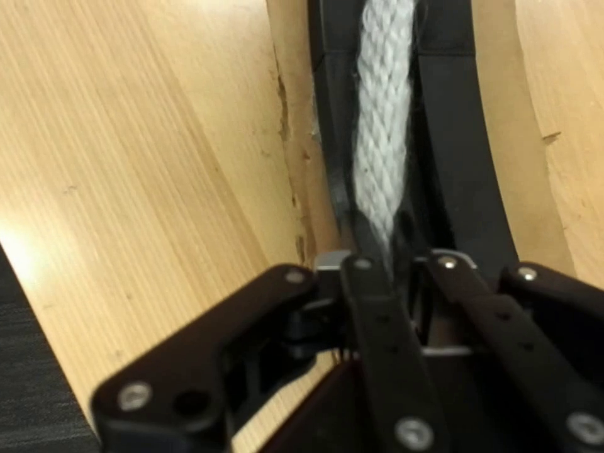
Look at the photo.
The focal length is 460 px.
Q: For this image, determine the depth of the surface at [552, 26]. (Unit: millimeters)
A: It's about 284 mm away.
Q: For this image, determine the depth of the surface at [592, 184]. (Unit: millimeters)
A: It's about 275 mm away.
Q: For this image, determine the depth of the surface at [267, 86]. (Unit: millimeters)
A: It's about 276 mm away.
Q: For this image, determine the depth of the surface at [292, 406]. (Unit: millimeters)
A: It's about 253 mm away.
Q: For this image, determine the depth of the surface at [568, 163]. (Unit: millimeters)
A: It's about 275 mm away.
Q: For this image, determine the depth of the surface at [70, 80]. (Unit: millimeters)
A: It's about 276 mm away.
